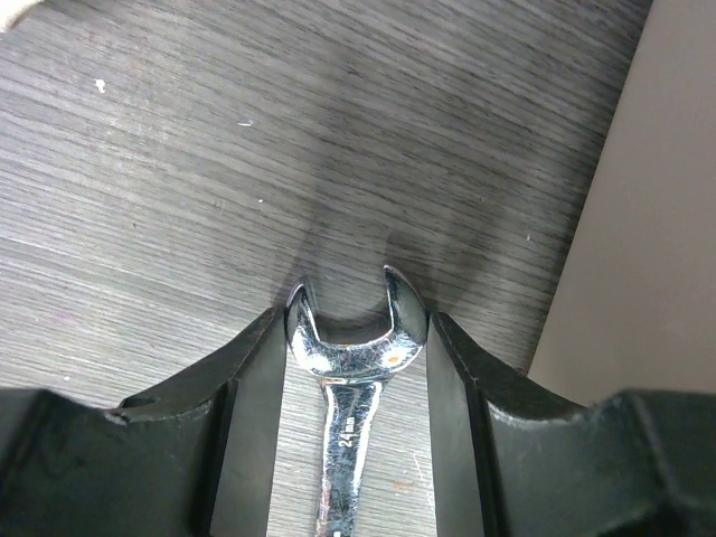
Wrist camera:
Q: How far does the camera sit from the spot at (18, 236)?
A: Approximately 5.1 in.
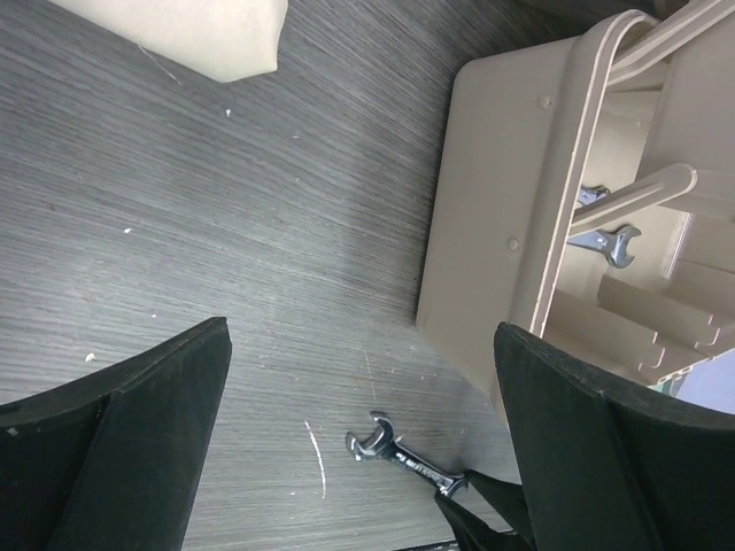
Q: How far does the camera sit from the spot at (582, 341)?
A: Approximately 14.5 in.
